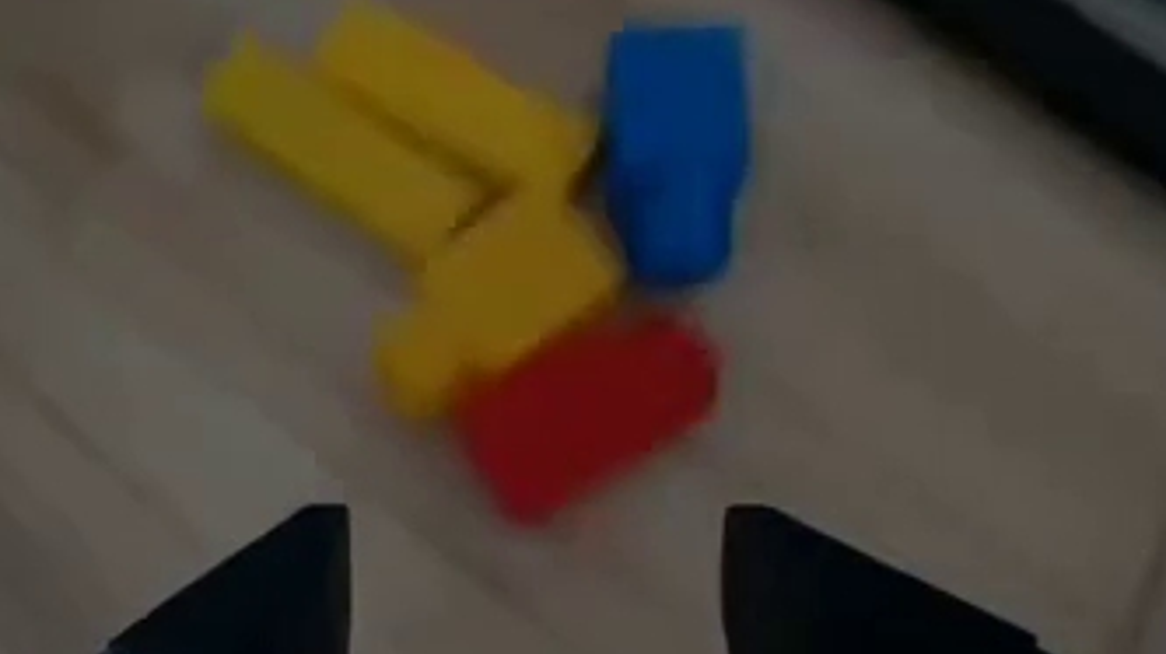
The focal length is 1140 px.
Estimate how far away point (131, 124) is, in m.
0.307
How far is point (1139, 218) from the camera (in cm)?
29.0
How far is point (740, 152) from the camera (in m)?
0.265
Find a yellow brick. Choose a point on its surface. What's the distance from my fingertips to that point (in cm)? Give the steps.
Where the fingertips would meet: pixel (548, 551), depth ≈ 10.9 cm
Yellow brick: pixel (407, 197), depth ≈ 28.3 cm
Forward = object depth − fingertip depth = 28.3 − 10.9 = 17.4 cm
Right of the fingertips ≈ -1.8 cm
Down from the fingertips ≈ -5.8 cm
Straight-line distance = √(forward² + right² + down²) = √(17.4² + (-1.8)² + (-5.8)²) = 18.4 cm
